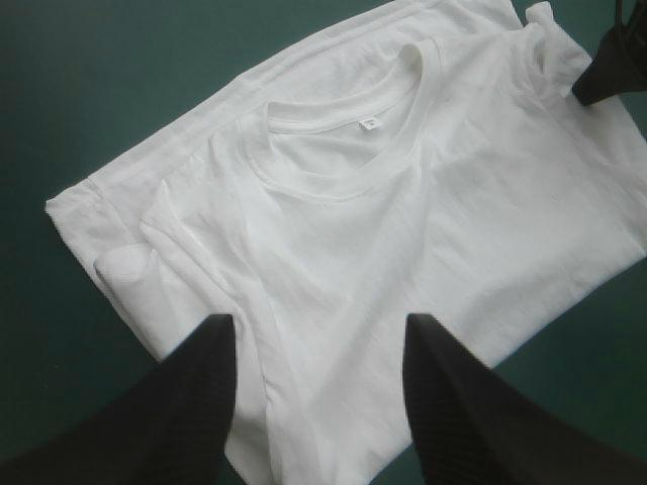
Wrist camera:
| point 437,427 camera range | 9.3 cm |
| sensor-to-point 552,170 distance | 43.3 cm |
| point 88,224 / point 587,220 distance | 39.4 cm |
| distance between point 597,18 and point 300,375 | 44.6 cm |
